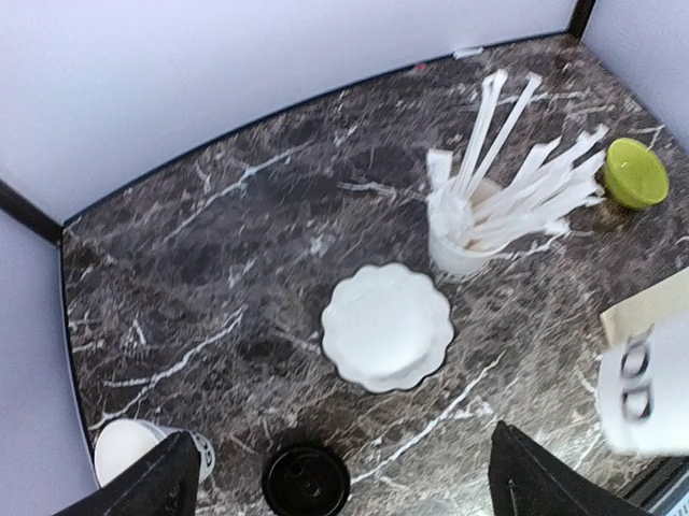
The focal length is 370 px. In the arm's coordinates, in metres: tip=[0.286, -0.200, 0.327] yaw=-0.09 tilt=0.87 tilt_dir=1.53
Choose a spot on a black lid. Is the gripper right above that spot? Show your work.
Black lid: pixel (305, 475)
Spot straight below the gripper: (360, 434)
Offset right in the picture ≈ -0.058 m
Offset up in the picture ≈ -0.044 m
Picture right, in the arm's axes = (cos(yaw), sin(yaw)) = (cos(-0.09), sin(-0.09)) = (0.996, -0.090)
Picture up, in the arm's axes = (-sin(yaw), cos(yaw)) = (0.090, 0.996)
Move = offset right × picture right + offset up × picture up = -0.058 × (0.996, -0.090) + (-0.044) × (0.090, 0.996) = (-0.062, -0.039) m
Goal = tip + move = (0.286, -0.200) + (-0.062, -0.039) = (0.224, -0.239) m
Length of the move = √((-0.062)² + (-0.039)²) = 0.073 m
Lined up (within 0.02 m)? 0.073 ≥ 0.02, so no
